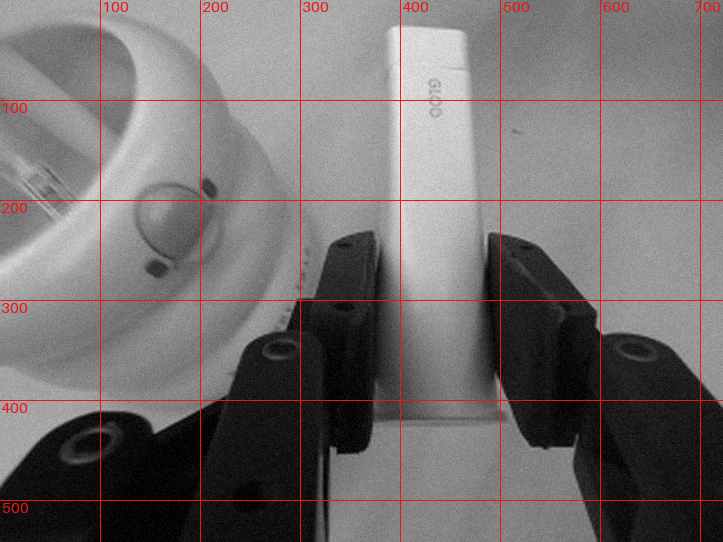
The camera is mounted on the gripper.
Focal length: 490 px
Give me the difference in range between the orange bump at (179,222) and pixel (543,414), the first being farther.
0.033 metres
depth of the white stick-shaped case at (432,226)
0.101 metres
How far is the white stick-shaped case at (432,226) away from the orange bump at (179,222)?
0.056 metres
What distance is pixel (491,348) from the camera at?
0.096 metres
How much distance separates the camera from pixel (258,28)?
0.272 metres
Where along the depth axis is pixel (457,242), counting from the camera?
0.101 metres
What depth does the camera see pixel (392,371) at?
0.094 metres
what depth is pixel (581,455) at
0.075 metres
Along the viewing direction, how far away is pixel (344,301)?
0.082 metres
